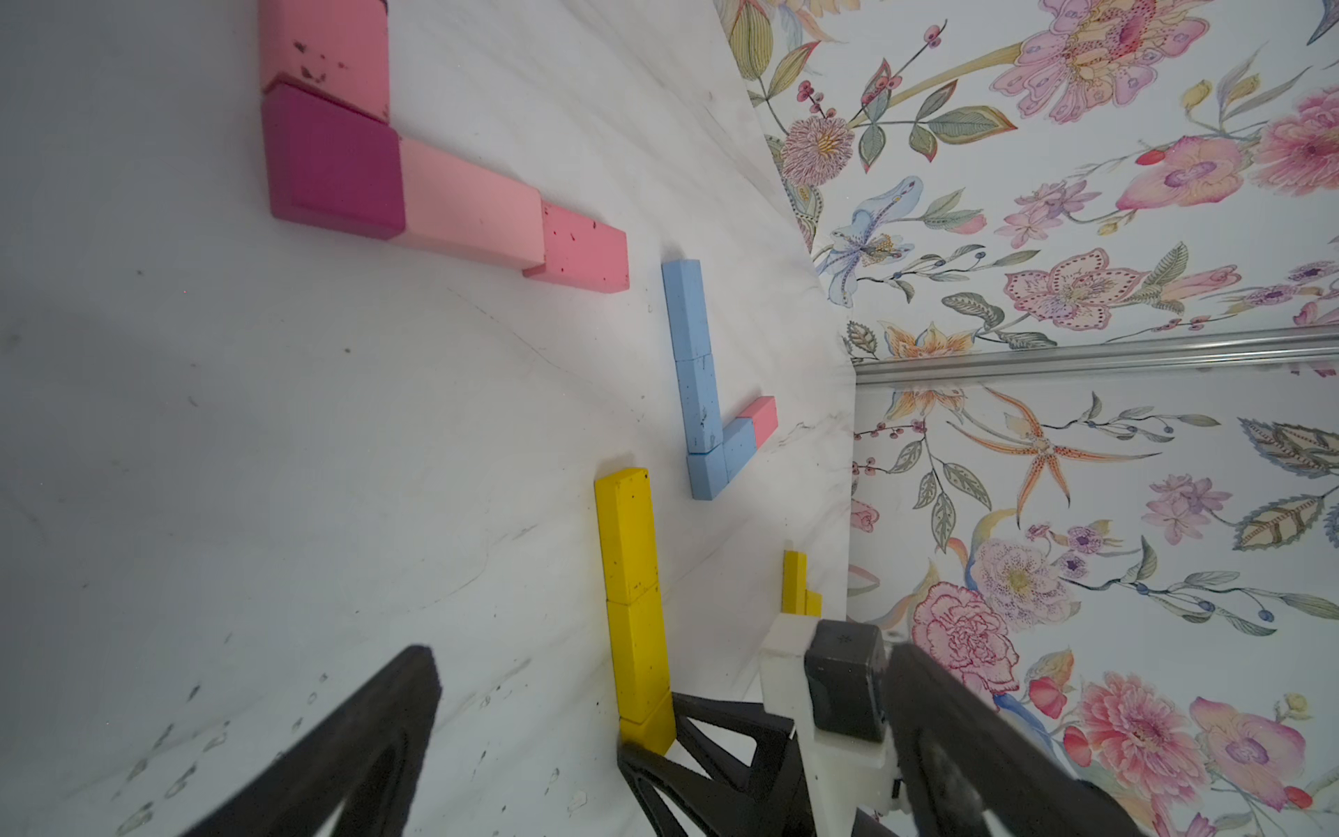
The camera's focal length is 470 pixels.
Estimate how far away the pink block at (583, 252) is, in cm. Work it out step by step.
True size ≈ 3.3 cm
Edge pixels: (574, 287), (593, 220)
Size in pixels = √((593 − 574)² + (287 − 220)²) = 70 px
Depth = focal length × true size / size in pixels = 470 × 3.3 / 70 = 22.2 cm
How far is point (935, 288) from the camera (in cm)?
71.4
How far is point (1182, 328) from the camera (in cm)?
67.2
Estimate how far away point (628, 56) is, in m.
0.282
